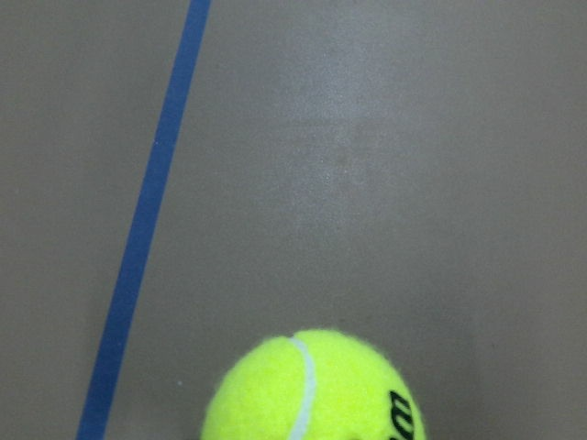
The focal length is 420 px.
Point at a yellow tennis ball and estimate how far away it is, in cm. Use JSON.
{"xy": [316, 384], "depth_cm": 11.6}
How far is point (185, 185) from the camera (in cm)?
19.1
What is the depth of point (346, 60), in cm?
21.5
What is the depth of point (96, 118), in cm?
19.6
